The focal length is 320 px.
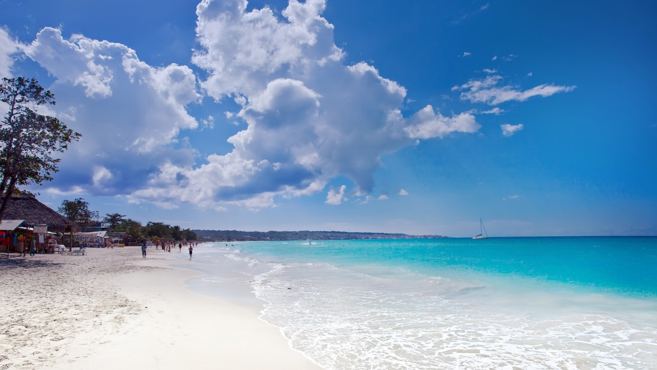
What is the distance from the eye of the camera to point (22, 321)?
20.1 feet

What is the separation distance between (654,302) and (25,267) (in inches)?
1059

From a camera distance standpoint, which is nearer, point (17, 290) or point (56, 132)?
point (17, 290)

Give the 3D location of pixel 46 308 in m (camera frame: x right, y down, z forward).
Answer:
(-6.73, 2.95, 7.28)

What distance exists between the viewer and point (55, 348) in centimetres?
494

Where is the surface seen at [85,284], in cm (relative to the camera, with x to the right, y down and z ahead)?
(-922, 377, 1170)

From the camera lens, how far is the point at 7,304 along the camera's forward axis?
24.2ft

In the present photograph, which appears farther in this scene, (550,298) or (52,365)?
(550,298)

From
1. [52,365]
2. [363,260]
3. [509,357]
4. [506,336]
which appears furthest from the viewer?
[363,260]

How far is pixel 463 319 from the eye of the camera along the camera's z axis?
956cm

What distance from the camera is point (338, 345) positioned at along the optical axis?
682cm

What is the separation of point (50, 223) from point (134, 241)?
4644 cm

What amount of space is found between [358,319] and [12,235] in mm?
24825

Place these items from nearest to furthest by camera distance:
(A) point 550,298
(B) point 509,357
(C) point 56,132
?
(B) point 509,357 → (A) point 550,298 → (C) point 56,132

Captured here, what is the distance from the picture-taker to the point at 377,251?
63.6m

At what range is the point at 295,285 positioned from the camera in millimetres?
15839

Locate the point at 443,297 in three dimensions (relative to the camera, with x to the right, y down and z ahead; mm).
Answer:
(4525, 4463, 13221)

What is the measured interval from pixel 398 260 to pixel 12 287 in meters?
31.5

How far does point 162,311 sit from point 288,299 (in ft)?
16.1

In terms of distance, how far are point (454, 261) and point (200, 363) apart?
3397cm

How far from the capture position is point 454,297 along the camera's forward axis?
13313 millimetres

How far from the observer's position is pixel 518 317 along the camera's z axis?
33.1 ft

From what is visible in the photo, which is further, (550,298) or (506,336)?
(550,298)
